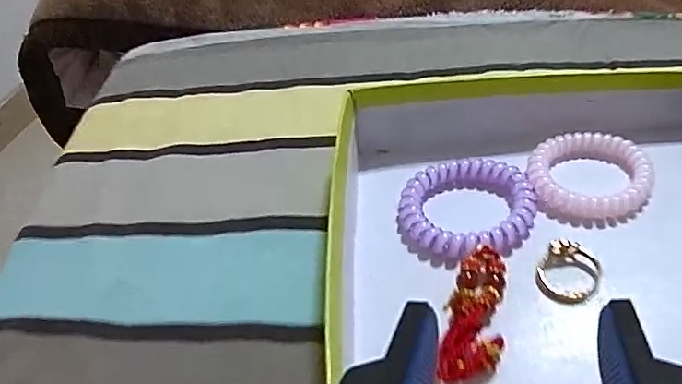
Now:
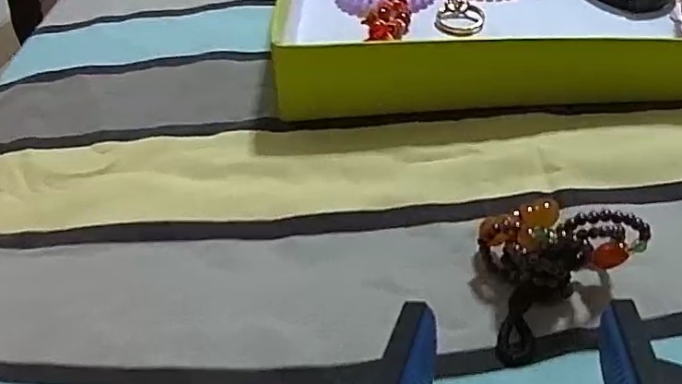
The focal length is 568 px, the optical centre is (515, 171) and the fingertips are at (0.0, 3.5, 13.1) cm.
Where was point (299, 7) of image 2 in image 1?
[351, 236]
